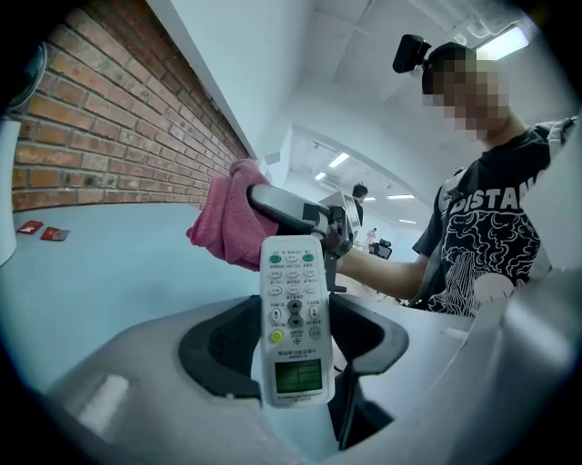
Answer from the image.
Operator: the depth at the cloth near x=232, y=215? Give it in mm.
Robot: 99 millimetres.
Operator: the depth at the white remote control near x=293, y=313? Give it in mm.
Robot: 95 millimetres.
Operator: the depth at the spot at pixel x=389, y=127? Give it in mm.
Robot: 1651 millimetres.
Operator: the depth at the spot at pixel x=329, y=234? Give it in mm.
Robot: 171 millimetres.
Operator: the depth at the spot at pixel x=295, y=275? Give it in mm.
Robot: 104 millimetres.
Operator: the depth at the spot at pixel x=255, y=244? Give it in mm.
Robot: 103 millimetres.
